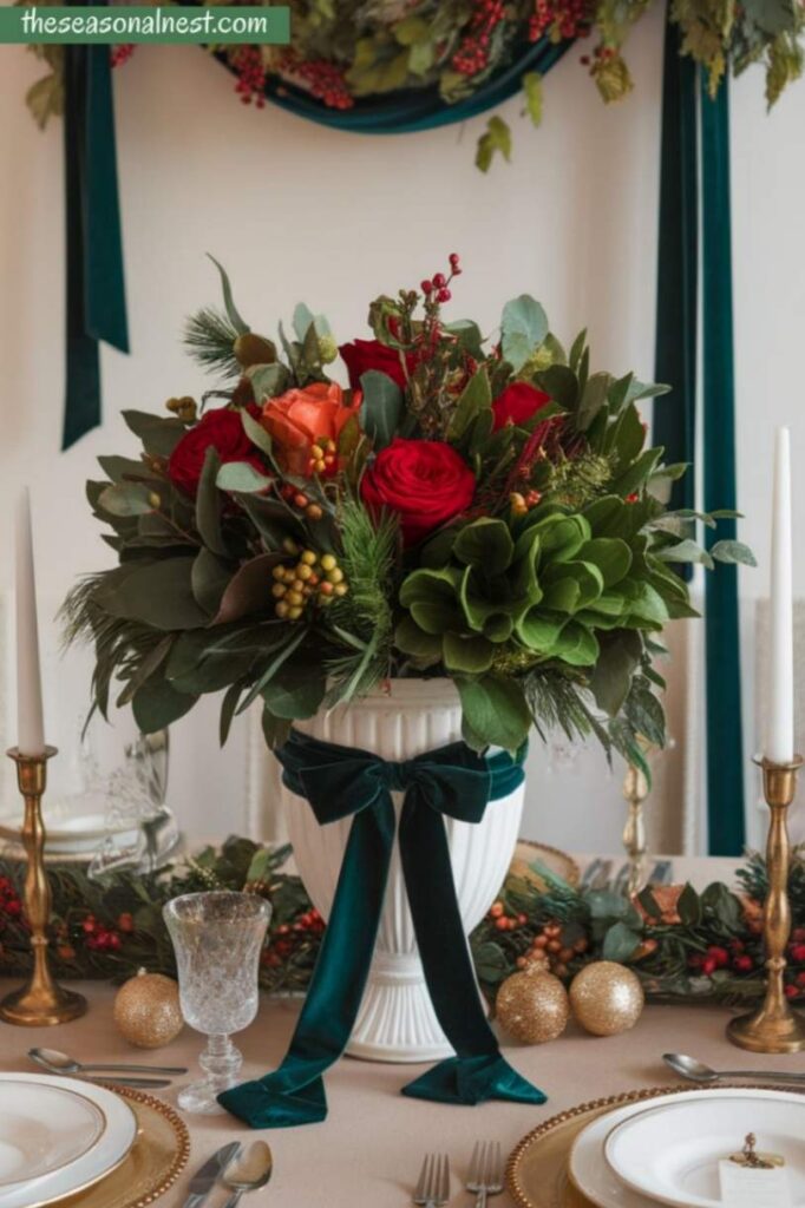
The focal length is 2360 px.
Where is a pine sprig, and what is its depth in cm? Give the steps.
Pixel: (364, 603)
Endpoints: (357, 695), (366, 511)
Apparent size = √((366 − 357)² + (695 − 511)²) = 184 px
True size ≈ 13.0 cm
Distance = focal length × true size ÷ apparent size = 2360 × 13.0 ÷ 184 = 166.7 cm
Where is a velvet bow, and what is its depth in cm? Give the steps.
Pixel: (360, 923)
Endpoints: (320, 1118), (407, 760)
Apparent size = √((407 − 320)² + (1118 − 760)²) = 368 px
True size ≈ 27.3 cm
Distance = focal length × true size ÷ apparent size = 2360 × 27.3 ÷ 368 = 175.1 cm
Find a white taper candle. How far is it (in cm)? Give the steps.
Pixel: (783, 609)
Endpoints: (780, 761), (783, 428)
Apparent size = √((783 − 780)² + (761 − 428)²) = 333 px
True size ≈ 25.6 cm
Distance = focal length × true size ÷ apparent size = 2360 × 25.6 ÷ 333 = 181.4 cm
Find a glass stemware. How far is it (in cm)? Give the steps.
Pixel: (217, 979)
Endpoints: (210, 1113), (220, 893)
Apparent size = √((220 − 210)² + (1113 − 893)²) = 220 px
True size ≈ 16.0 cm
Distance = focal length × true size ÷ apparent size = 2360 × 16.0 ÷ 220 = 171.6 cm
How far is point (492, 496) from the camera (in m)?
1.70
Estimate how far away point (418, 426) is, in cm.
175.0
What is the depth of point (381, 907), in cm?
175.4
